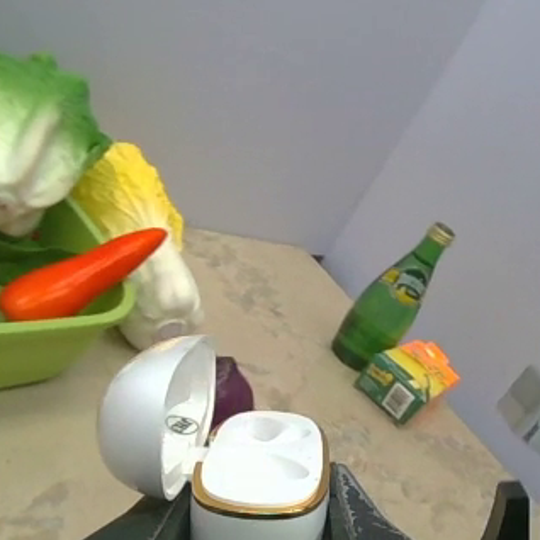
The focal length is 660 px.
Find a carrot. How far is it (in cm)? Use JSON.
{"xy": [61, 287], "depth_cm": 44.9}
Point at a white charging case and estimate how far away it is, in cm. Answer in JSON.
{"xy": [258, 498], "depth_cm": 10.2}
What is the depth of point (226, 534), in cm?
10.1
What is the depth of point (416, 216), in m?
0.926
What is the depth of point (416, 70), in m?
0.865
